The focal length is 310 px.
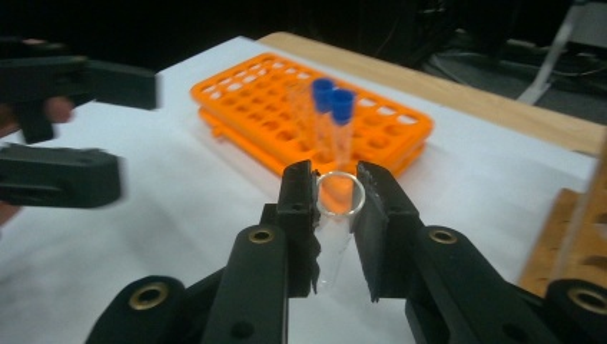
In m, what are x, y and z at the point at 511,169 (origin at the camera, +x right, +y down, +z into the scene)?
(0.198, -0.002, 0.292)

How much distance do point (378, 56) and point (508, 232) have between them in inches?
57.19

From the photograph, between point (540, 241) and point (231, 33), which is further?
point (231, 33)

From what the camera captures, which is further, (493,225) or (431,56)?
(431,56)

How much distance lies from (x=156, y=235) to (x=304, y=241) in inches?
9.57

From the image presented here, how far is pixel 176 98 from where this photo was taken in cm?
44.0

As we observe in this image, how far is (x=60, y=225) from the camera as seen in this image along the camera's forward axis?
0.940 feet

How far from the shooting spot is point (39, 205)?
0.121 meters

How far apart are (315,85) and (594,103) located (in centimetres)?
174.5

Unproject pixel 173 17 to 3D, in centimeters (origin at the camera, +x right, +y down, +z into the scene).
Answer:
(-45.0, -53.6, 108.0)

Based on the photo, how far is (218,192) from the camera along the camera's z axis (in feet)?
0.988

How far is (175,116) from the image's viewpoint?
405 millimetres

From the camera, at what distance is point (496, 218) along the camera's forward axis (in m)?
0.256

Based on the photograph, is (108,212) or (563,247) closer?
(563,247)

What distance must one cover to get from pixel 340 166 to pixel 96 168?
0.160 m

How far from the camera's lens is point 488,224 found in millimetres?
252

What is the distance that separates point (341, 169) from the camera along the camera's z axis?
23.9cm
